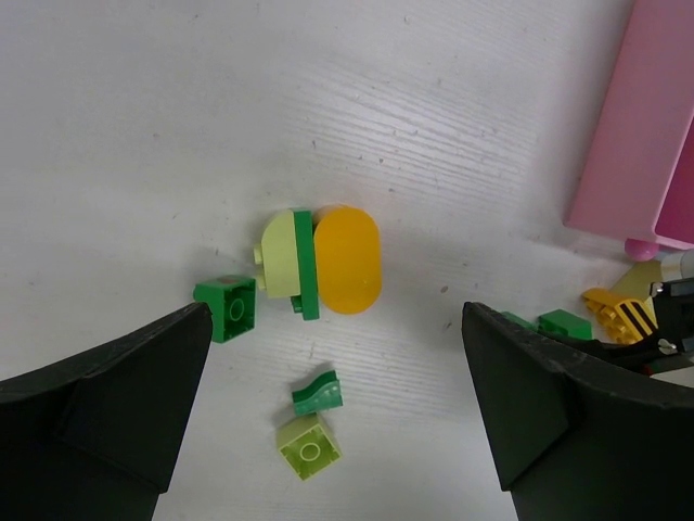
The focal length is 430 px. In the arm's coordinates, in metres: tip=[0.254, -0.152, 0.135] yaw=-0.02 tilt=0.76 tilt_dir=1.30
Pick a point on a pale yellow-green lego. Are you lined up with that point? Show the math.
Pale yellow-green lego: at (275, 252)
Going straight down, the gripper lands at: (302, 270)
Error right in the picture ≈ -0.015 m
Error up in the picture ≈ 0.011 m
Picture right, in the arm's axes = (cos(yaw), sin(yaw)) = (cos(-0.02), sin(-0.02)) = (1.000, -0.020)
Picture up, in the arm's axes = (-sin(yaw), cos(yaw)) = (0.020, 1.000)
Move = error right × picture right + error up × picture up = -0.015 × (1.000, -0.020) + 0.011 × (0.020, 1.000) = (-0.015, 0.011) m
Goal = tip + move = (0.254, -0.152) + (-0.015, 0.011) = (0.239, -0.141) m
Distance to move = √((-0.015)² + 0.011²) = 0.019 m
Lined up (within 0.02 m)? 0.019 < 0.02, so yes
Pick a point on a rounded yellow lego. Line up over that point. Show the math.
Rounded yellow lego: at (345, 236)
Going straight down, the gripper lands at: (302, 270)
Error right in the picture ≈ 0.025 m
Error up in the picture ≈ 0.019 m
Picture right, in the arm's axes = (cos(yaw), sin(yaw)) = (cos(-0.02), sin(-0.02)) = (1.000, -0.020)
Picture up, in the arm's axes = (-sin(yaw), cos(yaw)) = (0.020, 1.000)
Move = error right × picture right + error up × picture up = 0.025 × (1.000, -0.020) + 0.019 × (0.020, 1.000) = (0.025, 0.018) m
Goal = tip + move = (0.254, -0.152) + (0.025, 0.018) = (0.279, -0.134) m
Distance to move = √(0.025² + 0.018²) = 0.031 m
Lined up before moving (within 0.02 m)? 0.031 ≥ 0.02, so no
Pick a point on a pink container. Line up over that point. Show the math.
Pink container: at (634, 198)
Going straight down, the gripper lands at: (302, 270)
Error right in the picture ≈ 0.199 m
Error up in the picture ≈ 0.039 m
Picture right, in the arm's axes = (cos(yaw), sin(yaw)) = (cos(-0.02), sin(-0.02)) = (1.000, -0.020)
Picture up, in the arm's axes = (-sin(yaw), cos(yaw)) = (0.020, 1.000)
Move = error right × picture right + error up × picture up = 0.199 × (1.000, -0.020) + 0.039 × (0.020, 1.000) = (0.200, 0.035) m
Goal = tip + move = (0.254, -0.152) + (0.200, 0.035) = (0.454, -0.117) m
Distance to move = √(0.200² + 0.035²) = 0.203 m
Lined up before moving (within 0.02 m)? 0.203 ≥ 0.02, so no
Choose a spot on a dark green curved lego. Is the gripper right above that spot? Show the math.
Dark green curved lego: at (321, 395)
Going straight down, the gripper lands at: (302, 270)
Error right in the picture ≈ 0.012 m
Error up in the picture ≈ -0.087 m
Picture right, in the arm's axes = (cos(yaw), sin(yaw)) = (cos(-0.02), sin(-0.02)) = (1.000, -0.020)
Picture up, in the arm's axes = (-sin(yaw), cos(yaw)) = (0.020, 1.000)
Move = error right × picture right + error up × picture up = 0.012 × (1.000, -0.020) + (-0.087) × (0.020, 1.000) = (0.010, -0.087) m
Goal = tip + move = (0.254, -0.152) + (0.010, -0.087) = (0.264, -0.239) m
Distance to move = √(0.010² + (-0.087)²) = 0.088 m
Lined up (within 0.02 m)? 0.088 ≥ 0.02, so no
